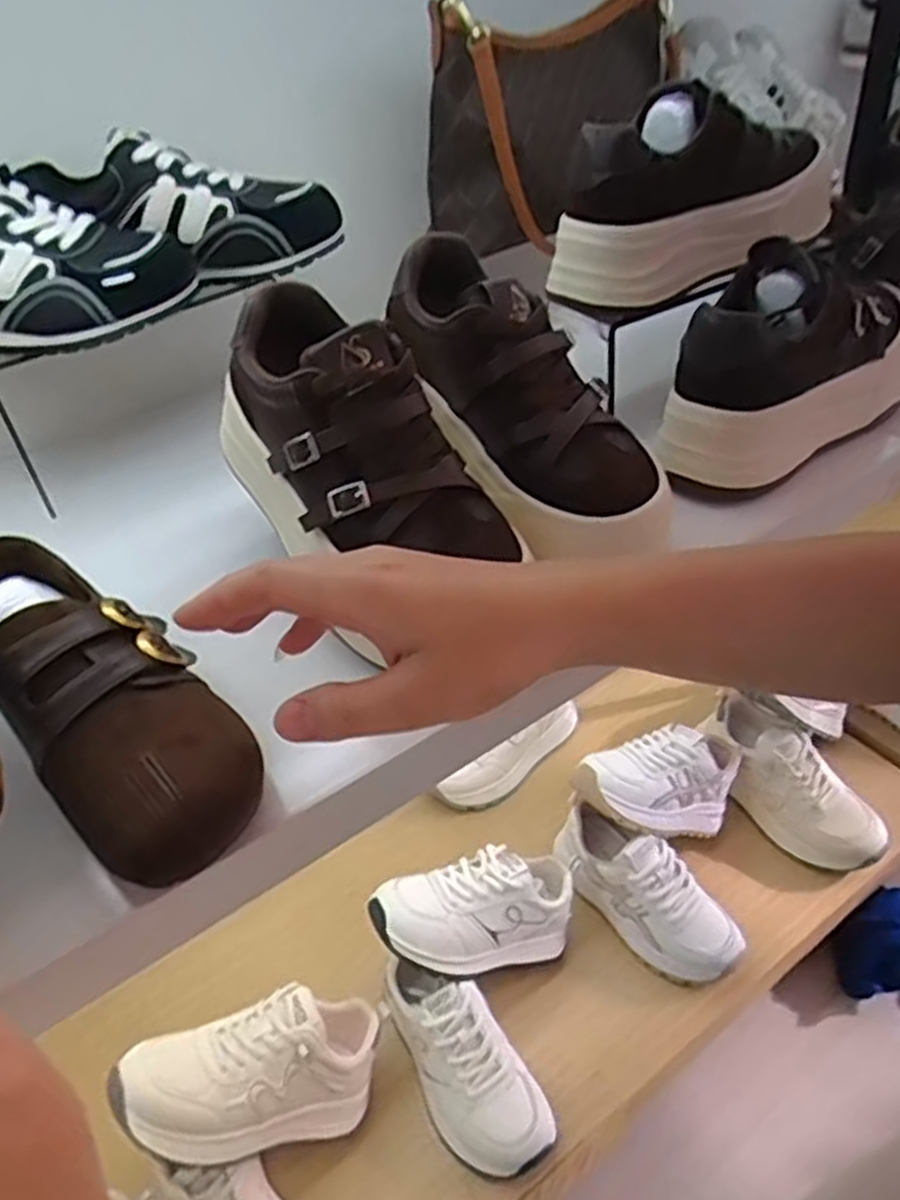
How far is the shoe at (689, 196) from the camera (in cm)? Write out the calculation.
Edge pixels: (546, 287), (831, 159)
Actual size parallel to the image plane ≈ 22.4 cm
Apparent size = √((831 - 546)² + (287 - 159)²) = 312 px
Focal length ≈ 800 px
Depth = focal length × actual size / apparent size = 800 × 22.4 / 312 = 57.4 cm
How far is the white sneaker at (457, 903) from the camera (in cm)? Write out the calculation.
Edge pixels: (375, 930), (573, 889)
Actual size parallel to the image plane ≈ 20.7 cm
Apparent size = √((573 - 375)² + (930 - 889)²) = 202 px
Depth = focal length × actual size / apparent size = 800 × 20.7 / 202 = 82.0 cm
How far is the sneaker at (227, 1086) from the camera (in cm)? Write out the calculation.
Edge pixels: (108, 1096), (379, 1032)
Actual size parallel to the image plane ≈ 24.7 cm
Apparent size = √((379 - 108)² + (1096 - 1032)²) = 278 px
Depth = focal length × actual size / apparent size = 800 × 24.7 / 278 = 71.1 cm
